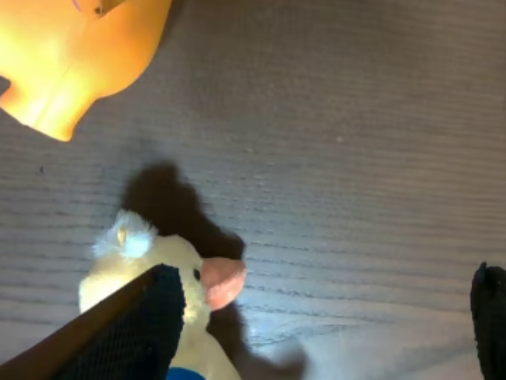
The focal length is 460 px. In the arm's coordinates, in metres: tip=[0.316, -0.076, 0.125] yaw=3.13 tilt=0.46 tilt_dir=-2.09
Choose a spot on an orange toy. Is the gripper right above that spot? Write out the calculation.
Orange toy: at (55, 23)
Where the gripper would land: (255, 181)
Offset right in the picture ≈ -0.070 m
Offset up in the picture ≈ 0.064 m
Picture right, in the arm's axes = (cos(yaw), sin(yaw)) = (cos(3.13), sin(3.13)) = (-1.000, 0.012)
Picture up, in the arm's axes = (-sin(yaw), cos(yaw)) = (-0.012, -1.000)
Move = offset right · picture right + offset up · picture up = -0.070 · (-1.000, 0.012) + 0.064 · (-0.012, -1.000) = (0.069, -0.065) m
New position = tip + move = (0.316, -0.076) + (0.069, -0.065) = (0.385, -0.141) m
Length of the move = √(0.069² + (-0.065)²) = 0.095 m
Lined up (within 0.02 m)? 0.095 ≥ 0.02, so no
